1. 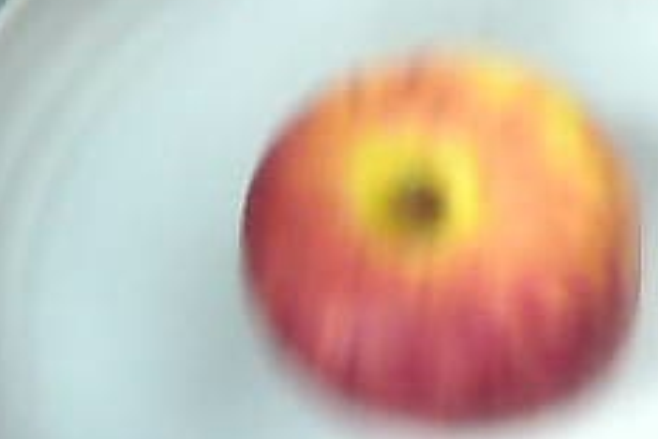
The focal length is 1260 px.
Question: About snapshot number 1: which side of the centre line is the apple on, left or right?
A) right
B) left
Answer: A

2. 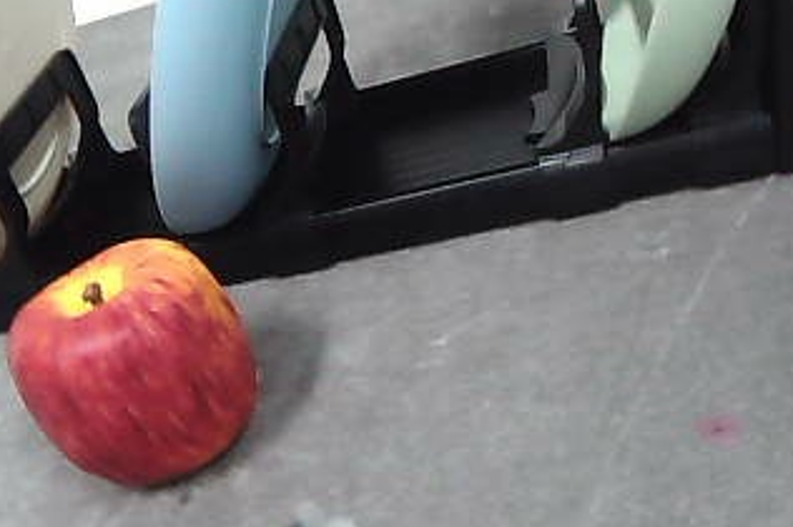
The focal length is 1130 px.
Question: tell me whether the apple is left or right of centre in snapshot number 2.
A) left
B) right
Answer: A

